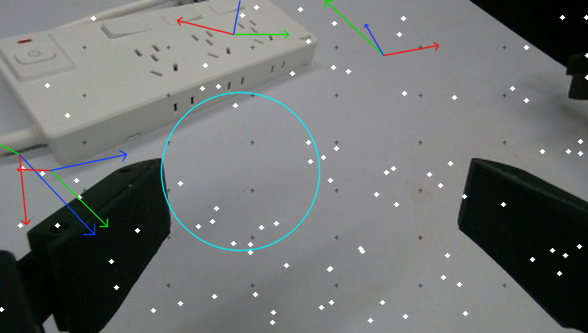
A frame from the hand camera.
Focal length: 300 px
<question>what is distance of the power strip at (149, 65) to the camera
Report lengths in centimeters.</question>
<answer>19.6 centimetres</answer>
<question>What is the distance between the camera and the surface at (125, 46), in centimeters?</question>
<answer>20.1 centimetres</answer>
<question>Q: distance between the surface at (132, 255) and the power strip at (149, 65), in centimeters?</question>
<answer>16.1 centimetres</answer>
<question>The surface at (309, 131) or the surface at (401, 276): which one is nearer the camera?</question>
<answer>the surface at (401, 276)</answer>
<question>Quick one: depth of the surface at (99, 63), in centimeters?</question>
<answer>18.7 centimetres</answer>
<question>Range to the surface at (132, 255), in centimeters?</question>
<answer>7.4 centimetres</answer>
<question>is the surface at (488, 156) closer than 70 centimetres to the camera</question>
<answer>yes</answer>
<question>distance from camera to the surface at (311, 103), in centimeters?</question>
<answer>25.3 centimetres</answer>
